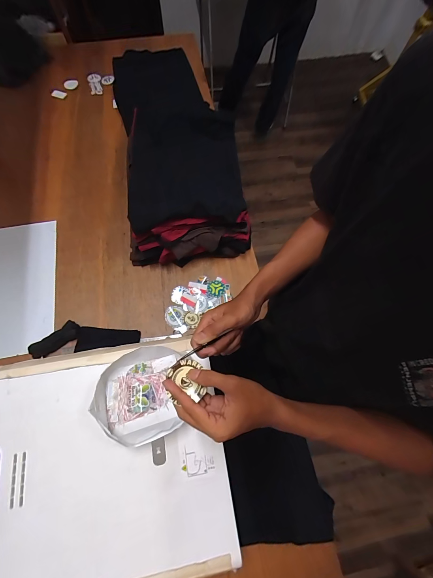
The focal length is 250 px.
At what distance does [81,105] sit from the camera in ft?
3.26

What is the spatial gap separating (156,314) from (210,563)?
0.52 metres

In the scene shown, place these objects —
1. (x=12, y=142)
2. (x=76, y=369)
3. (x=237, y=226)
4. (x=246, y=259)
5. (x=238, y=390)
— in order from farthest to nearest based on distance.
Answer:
(x=12, y=142), (x=246, y=259), (x=237, y=226), (x=76, y=369), (x=238, y=390)

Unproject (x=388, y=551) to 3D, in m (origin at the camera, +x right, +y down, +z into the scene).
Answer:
(0.803, 1.228, 1.181)

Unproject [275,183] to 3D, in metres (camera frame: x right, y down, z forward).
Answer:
(0.449, -0.794, 1.905)

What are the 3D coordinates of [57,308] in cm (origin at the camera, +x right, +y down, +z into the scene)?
(-44.9, 5.5, 71.3)

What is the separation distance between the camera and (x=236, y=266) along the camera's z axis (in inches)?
31.48

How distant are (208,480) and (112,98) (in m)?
1.31

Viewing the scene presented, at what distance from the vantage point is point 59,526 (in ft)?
1.42

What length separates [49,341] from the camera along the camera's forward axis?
2.193 ft

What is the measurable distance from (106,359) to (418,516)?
66.25 inches

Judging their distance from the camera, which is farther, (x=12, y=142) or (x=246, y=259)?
(x=12, y=142)

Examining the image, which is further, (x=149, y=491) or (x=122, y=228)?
(x=122, y=228)

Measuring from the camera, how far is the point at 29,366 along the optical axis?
512mm

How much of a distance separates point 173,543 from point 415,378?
471mm

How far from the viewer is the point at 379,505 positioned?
1233 millimetres

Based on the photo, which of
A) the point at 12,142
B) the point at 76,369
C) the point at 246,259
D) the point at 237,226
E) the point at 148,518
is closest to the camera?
the point at 148,518

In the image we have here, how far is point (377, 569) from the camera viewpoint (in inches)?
44.92

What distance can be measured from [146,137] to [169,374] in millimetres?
781

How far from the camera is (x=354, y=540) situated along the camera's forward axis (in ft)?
3.82

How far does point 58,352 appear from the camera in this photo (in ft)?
2.23

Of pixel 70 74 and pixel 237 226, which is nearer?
pixel 237 226

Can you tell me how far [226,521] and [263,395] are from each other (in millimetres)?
298
